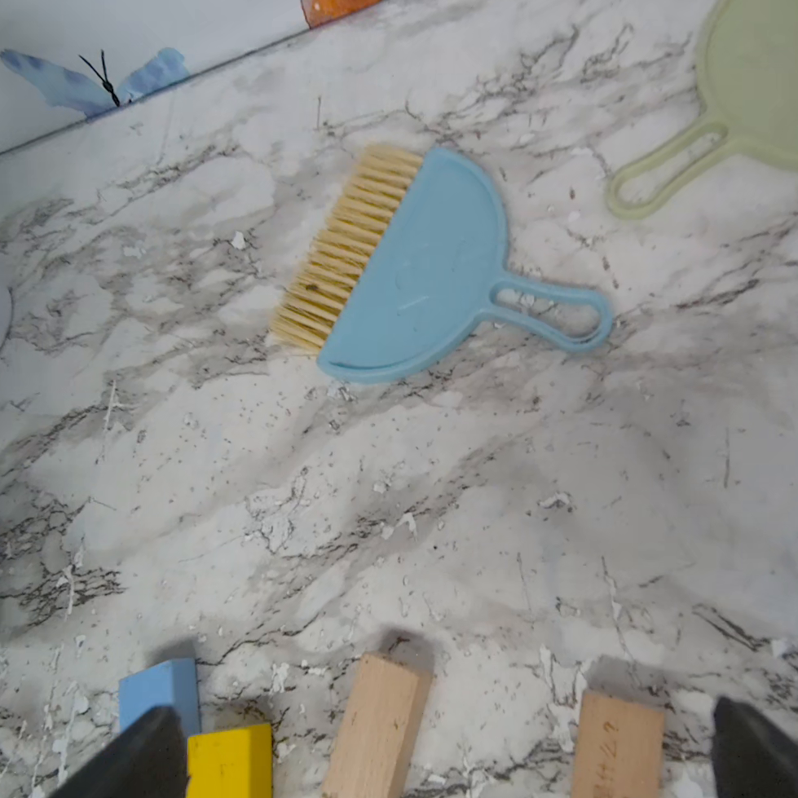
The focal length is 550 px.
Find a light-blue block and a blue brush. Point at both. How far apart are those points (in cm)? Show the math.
Light-blue block: at (165, 685), depth ≈ 22.6 cm
Blue brush: at (394, 291), depth ≈ 26.1 cm
Gap across the image ≈ 18.4 cm
Depth gap = 26.1 - 22.6 = 3.5 cm
Straight-line distance = sqrt(gap across the image^2 + depth gap^2) = sqrt(18.4^2 + 3.5^2) = 18.7 cm
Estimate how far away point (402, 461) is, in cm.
23.9
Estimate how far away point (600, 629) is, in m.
0.194
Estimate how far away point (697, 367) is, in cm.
21.0
